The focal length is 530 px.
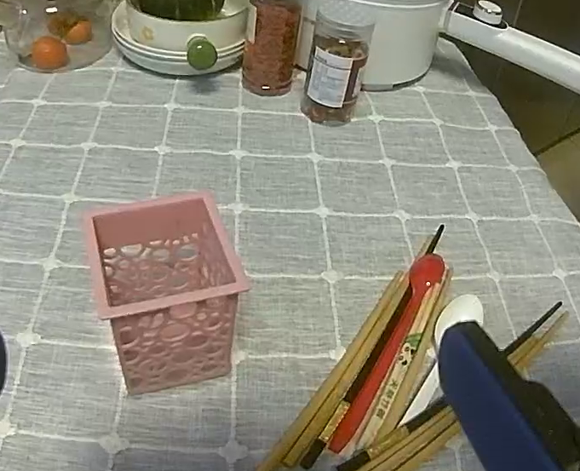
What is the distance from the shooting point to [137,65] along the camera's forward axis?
56.6 centimetres

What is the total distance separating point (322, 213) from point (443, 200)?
121 millimetres

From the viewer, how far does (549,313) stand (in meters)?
0.397

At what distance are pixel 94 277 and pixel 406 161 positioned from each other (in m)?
0.350

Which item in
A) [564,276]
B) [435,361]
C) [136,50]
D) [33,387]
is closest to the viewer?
[33,387]

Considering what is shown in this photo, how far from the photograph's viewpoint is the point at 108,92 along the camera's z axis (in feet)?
1.712

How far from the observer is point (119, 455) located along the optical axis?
28.2 cm

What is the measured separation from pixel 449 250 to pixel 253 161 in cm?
19.5

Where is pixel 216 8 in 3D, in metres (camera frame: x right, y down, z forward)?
(-0.078, -0.252, 0.541)

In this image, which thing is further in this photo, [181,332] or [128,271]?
[128,271]

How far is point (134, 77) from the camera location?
0.547 metres

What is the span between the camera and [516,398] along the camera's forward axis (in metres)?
0.085

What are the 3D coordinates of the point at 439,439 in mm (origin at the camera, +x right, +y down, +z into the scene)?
(99, 132, 311)

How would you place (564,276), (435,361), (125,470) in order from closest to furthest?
(125,470) < (435,361) < (564,276)

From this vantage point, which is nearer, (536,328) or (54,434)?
(54,434)

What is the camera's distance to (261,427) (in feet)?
1.022

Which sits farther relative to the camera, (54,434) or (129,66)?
(129,66)

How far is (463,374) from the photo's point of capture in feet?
0.334

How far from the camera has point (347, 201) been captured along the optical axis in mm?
462

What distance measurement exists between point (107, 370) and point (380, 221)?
256 mm

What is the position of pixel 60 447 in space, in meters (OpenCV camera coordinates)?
(-0.133, 0.132, 0.277)

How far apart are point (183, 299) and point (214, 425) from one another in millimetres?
104

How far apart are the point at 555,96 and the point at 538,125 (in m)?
0.072
